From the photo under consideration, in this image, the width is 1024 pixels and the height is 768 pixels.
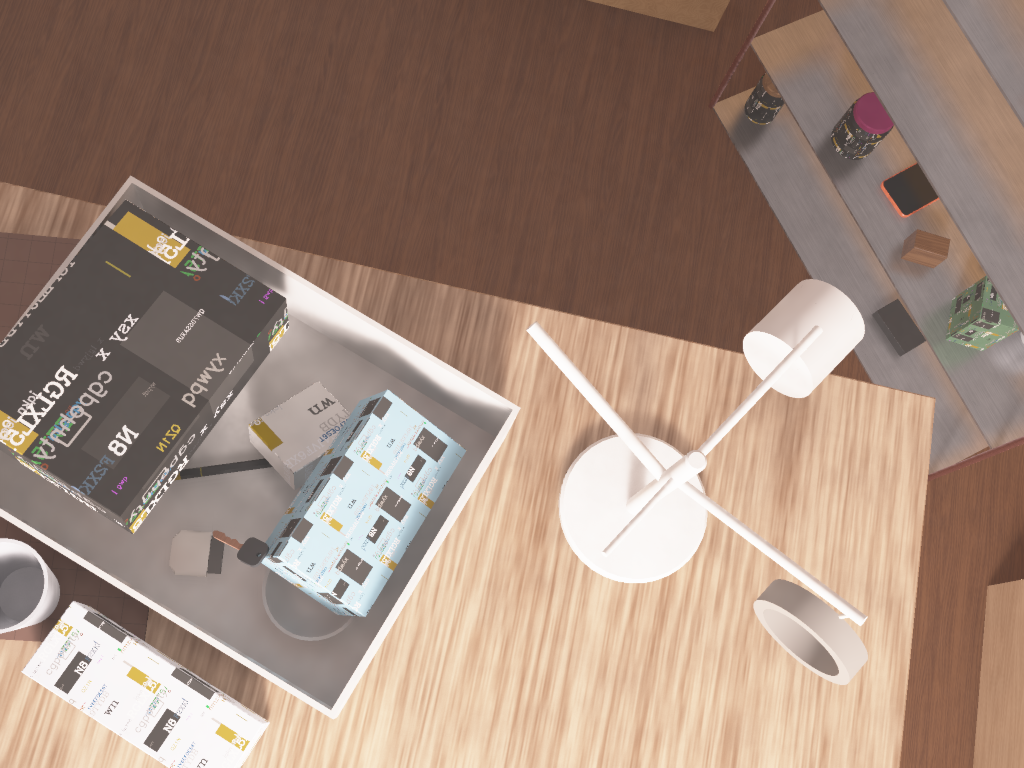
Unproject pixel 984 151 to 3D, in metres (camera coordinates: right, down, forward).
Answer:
(0.733, -0.361, 1.784)

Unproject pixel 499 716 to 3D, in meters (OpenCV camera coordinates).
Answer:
(-0.011, 0.302, 1.046)

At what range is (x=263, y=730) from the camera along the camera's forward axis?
1.004 meters

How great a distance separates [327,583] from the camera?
0.945 meters

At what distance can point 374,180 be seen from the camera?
2.161 metres

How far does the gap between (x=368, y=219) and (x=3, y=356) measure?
1.254 metres

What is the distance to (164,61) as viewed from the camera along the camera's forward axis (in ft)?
7.134

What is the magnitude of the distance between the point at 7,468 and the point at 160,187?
3.806 ft

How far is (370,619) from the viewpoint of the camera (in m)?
1.051

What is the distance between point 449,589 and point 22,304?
19.18 inches

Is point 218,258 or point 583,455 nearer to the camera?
point 218,258

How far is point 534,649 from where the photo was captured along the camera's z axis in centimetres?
106.6

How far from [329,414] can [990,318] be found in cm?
122.7

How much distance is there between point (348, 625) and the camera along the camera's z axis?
3.437 ft

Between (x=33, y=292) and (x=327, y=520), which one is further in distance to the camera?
(x=33, y=292)

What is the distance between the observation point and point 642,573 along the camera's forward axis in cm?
108.3

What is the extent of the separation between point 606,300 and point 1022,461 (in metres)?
0.840

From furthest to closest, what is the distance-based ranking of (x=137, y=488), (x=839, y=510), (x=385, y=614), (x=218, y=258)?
(x=839, y=510) → (x=385, y=614) → (x=218, y=258) → (x=137, y=488)

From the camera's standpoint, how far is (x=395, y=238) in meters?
2.135

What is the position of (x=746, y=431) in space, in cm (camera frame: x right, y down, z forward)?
(23.4, 4.7, 114.7)

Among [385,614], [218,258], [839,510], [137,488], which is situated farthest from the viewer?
[839,510]

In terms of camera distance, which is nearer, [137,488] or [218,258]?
[137,488]

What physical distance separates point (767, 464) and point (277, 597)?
1.605 ft
